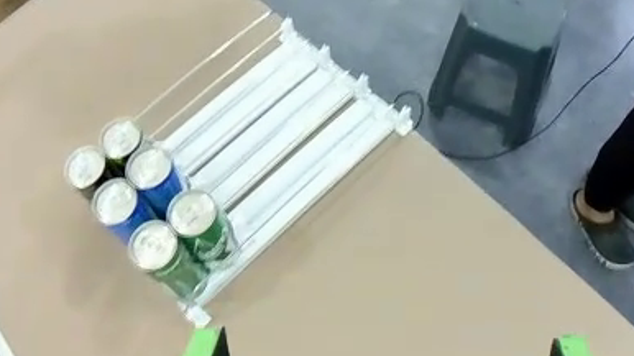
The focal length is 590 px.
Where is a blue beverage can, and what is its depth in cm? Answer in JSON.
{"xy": [151, 171], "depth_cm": 59.8}
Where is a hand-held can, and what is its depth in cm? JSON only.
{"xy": [158, 253], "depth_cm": 56.0}
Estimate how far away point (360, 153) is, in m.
0.762
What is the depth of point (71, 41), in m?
0.852
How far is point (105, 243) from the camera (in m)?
0.711
